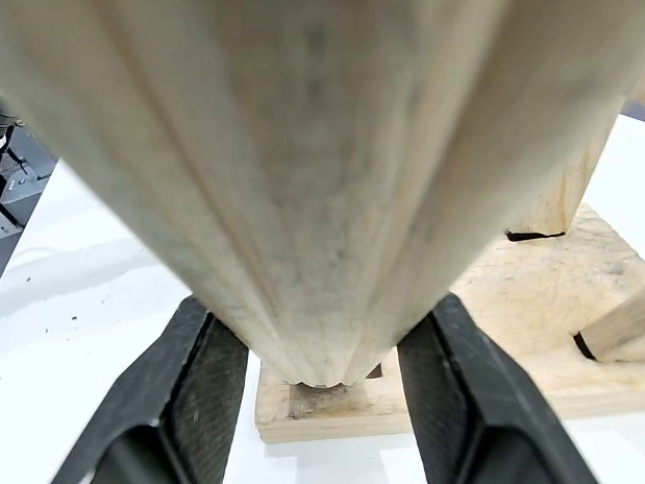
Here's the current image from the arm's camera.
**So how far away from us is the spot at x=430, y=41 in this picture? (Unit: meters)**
~0.031 m

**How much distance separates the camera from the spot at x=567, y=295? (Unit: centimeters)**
~14.5 cm

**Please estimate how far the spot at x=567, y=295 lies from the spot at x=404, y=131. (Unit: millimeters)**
~155 mm

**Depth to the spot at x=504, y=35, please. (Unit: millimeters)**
~32 mm

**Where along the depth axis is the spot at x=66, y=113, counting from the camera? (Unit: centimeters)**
~3.5 cm

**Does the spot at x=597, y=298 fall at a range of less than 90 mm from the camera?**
no

